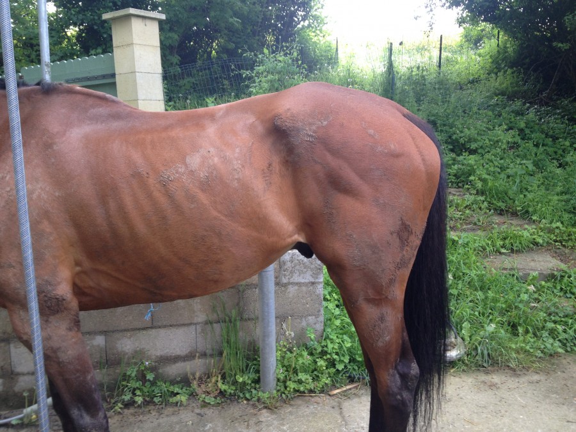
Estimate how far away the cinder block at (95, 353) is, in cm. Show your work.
Edge pixels: (88, 334), (99, 367)
Physical span ~ 22.5 cm
Apparent span = sqrt((99 - 88)**2 + (367 - 334)**2) = 35 px
Focal length ~ 450 px
Distance from the camera = focal length * physical span / apparent span = 450 * 22.5 / 35 = 289.3 cm
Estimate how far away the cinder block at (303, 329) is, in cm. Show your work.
Edge pixels: (277, 330), (323, 330)
Physical span ~ 32.9 cm
Apparent span = 323 - 277 = 46 px
Distance from the camera = focal length * physical span / apparent span = 450 * 32.9 / 46 = 321.8 cm
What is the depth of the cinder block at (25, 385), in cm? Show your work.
Edge pixels: (13, 387), (35, 387)
Physical span ~ 13.8 cm
Apparent span = 35 - 13 = 22 px
Distance from the camera = focal length * physical span / apparent span = 450 * 13.8 / 22 = 282.3 cm
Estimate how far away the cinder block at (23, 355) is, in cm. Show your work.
Edge pixels: (19, 341), (22, 374)
Physical span ~ 20.2 cm
Apparent span = sqrt((22 - 19)**2 + (374 - 341)**2) = 33 px
Distance from the camera = focal length * physical span / apparent span = 450 * 20.2 / 33 = 275.5 cm
